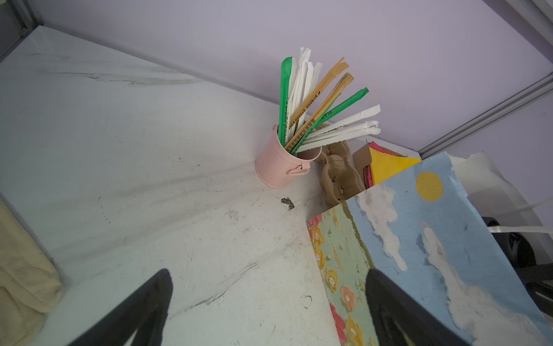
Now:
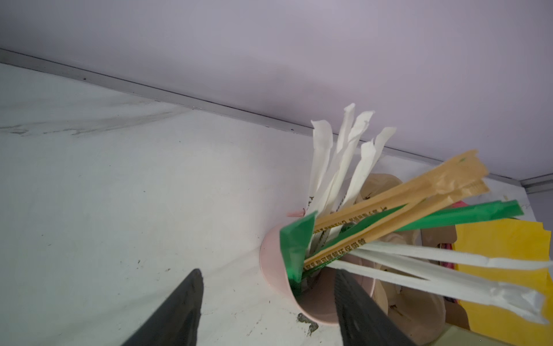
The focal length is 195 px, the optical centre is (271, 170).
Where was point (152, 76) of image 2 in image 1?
[179, 58]
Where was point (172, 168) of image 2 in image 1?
[195, 111]
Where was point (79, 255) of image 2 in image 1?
[141, 149]
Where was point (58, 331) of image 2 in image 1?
[133, 188]
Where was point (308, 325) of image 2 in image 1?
[287, 205]
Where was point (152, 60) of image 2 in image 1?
[182, 46]
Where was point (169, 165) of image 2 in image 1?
[193, 109]
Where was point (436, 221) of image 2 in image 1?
[343, 106]
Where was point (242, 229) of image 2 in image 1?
[243, 150]
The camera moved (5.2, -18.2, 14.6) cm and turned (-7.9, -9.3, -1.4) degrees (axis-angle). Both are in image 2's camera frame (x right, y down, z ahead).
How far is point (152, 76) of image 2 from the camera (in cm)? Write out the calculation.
Match in image 1: (179, 58)
Lens distortion: small, but non-square pixels can throw off triangulation
Depth by eye ≈ 31.4 cm
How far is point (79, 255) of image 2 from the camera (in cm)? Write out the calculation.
Match in image 1: (141, 149)
Lens distortion: small, but non-square pixels can throw off triangulation
Depth by eye ≈ 22.7 cm
